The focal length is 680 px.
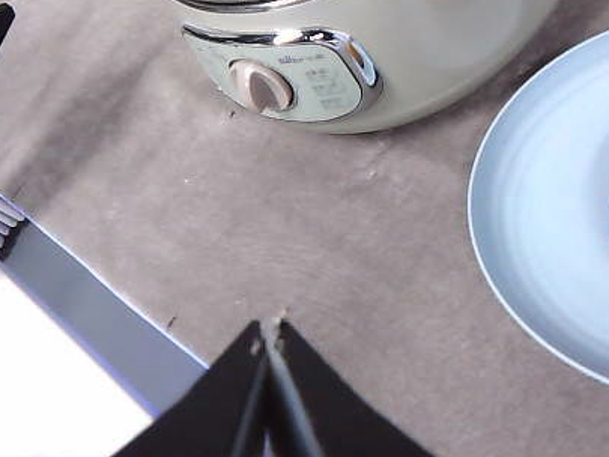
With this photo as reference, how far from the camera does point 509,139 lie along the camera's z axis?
37.7 cm

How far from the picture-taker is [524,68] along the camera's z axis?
1.348 ft

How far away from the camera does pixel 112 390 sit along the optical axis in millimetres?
445

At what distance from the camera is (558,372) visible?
1.092 ft

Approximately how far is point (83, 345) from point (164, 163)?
5.69 inches

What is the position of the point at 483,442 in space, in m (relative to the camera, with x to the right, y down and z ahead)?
(0.085, 0.102, 0.333)

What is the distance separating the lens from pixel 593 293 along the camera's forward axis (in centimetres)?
33.6

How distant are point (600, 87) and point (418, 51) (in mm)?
104

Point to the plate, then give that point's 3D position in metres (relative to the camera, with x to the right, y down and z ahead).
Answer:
(543, 239), at (0.123, 0.006, 0.357)

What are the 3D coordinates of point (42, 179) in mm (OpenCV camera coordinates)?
(-218, -41, 555)

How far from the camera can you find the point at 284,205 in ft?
1.446

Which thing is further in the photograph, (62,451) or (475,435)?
(62,451)

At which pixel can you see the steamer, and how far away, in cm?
(378, 15), 32.7 cm

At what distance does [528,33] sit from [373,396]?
21.7 centimetres

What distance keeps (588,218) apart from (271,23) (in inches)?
7.40

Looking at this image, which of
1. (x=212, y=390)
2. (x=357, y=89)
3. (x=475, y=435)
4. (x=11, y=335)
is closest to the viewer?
(x=212, y=390)

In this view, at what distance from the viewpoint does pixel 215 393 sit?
0.323ft

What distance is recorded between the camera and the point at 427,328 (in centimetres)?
36.8

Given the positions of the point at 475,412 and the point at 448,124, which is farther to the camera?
the point at 448,124
